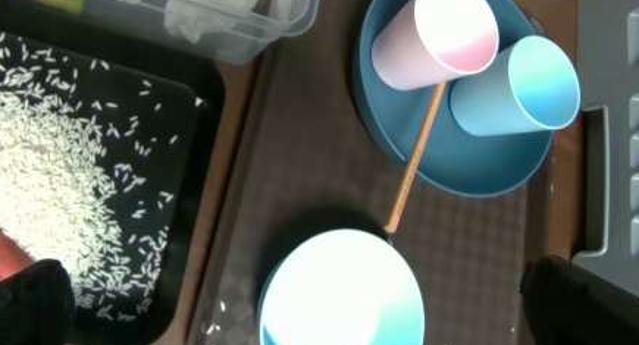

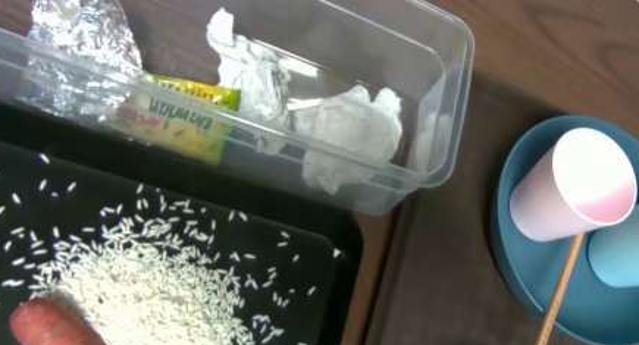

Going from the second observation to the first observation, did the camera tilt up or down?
down
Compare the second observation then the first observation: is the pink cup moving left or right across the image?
left
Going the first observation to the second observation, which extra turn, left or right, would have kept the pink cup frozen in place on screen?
right
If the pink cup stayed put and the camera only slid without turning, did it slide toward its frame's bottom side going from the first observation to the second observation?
no
